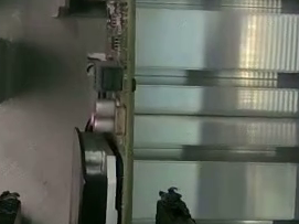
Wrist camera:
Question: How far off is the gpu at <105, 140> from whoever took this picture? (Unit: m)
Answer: 0.154 m.

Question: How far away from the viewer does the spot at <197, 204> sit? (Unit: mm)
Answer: 243 mm.

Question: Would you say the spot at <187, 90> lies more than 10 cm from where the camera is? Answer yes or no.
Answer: Yes.

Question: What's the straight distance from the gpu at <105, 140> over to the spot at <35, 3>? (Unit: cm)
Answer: 9.4 cm.

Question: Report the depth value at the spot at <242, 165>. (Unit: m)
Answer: 0.246 m.

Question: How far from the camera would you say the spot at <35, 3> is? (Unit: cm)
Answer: 20.9 cm.

